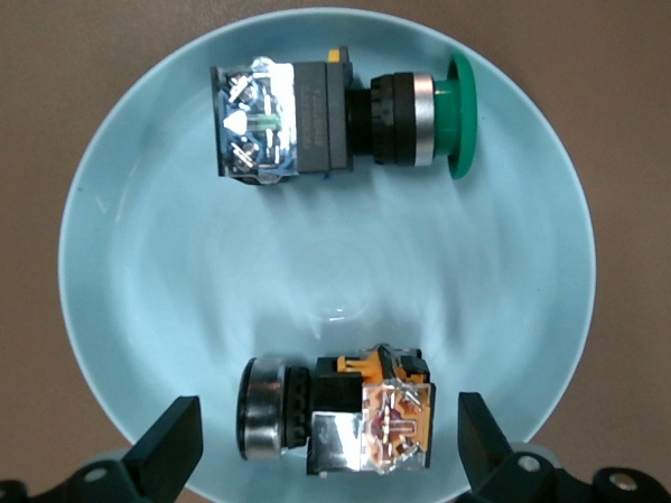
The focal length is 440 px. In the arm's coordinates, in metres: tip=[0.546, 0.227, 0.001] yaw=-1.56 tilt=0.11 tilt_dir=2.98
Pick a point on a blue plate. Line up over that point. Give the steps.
Blue plate: at (132, 257)
Spot straight below the gripper: (332, 403)
Offset right in the image ≈ -0.074 m
Offset up in the image ≈ 0.057 m
Image right, in the arm's axes = (cos(yaw), sin(yaw)) = (cos(-1.56), sin(-1.56)) = (0.011, -1.000)
Image up, in the arm's axes = (-sin(yaw), cos(yaw)) = (1.000, 0.011)
Move = offset right × image right + offset up × image up = -0.074 × (0.011, -1.000) + 0.057 × (1.000, 0.011) = (0.056, 0.075) m
Target = tip + move = (0.546, 0.227) + (0.056, 0.075) = (0.602, 0.302) m
Length of the move = √(0.056² + 0.075²) = 0.094 m
Already lined up (within 0.02 m)? 0.094 ≥ 0.02, so no
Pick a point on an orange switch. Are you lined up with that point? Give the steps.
Orange switch: at (339, 416)
Spot straight below the gripper: (332, 403)
Offset right in the image ≈ 0.004 m
Offset up in the image ≈ 0.006 m (measured in the arm's xy plane; from this camera angle, the point appears below the landing spot)
Image right, in the arm's axes = (cos(yaw), sin(yaw)) = (cos(-1.56), sin(-1.56)) = (0.011, -1.000)
Image up, in the arm's axes = (-sin(yaw), cos(yaw)) = (1.000, 0.011)
Move = offset right × image right + offset up × image up = 0.004 × (0.011, -1.000) + 0.006 × (1.000, 0.011) = (0.006, -0.004) m
Target = tip + move = (0.546, 0.227) + (0.006, -0.004) = (0.552, 0.223) m
Length of the move = √(0.006² + (-0.004)²) = 0.007 m
Lined up (within 0.02 m)? 0.007 < 0.02, so yes
